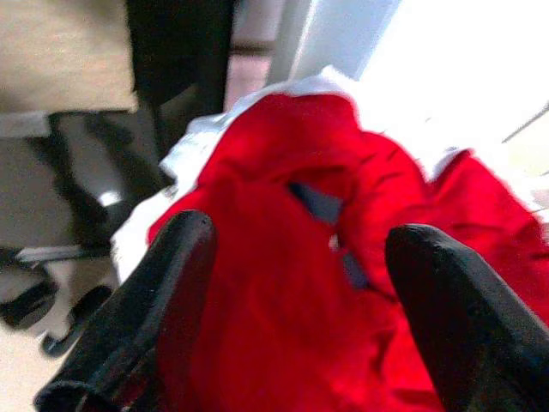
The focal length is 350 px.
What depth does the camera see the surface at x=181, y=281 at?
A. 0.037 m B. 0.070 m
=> B. 0.070 m
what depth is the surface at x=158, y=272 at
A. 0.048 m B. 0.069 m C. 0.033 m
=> B. 0.069 m
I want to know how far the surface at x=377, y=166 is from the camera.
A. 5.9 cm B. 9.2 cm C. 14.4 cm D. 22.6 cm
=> D. 22.6 cm
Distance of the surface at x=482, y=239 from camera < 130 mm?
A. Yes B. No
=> B. No
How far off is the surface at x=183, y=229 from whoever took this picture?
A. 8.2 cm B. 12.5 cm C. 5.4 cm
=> A. 8.2 cm
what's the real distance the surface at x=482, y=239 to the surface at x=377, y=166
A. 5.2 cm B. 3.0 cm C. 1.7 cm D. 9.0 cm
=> D. 9.0 cm
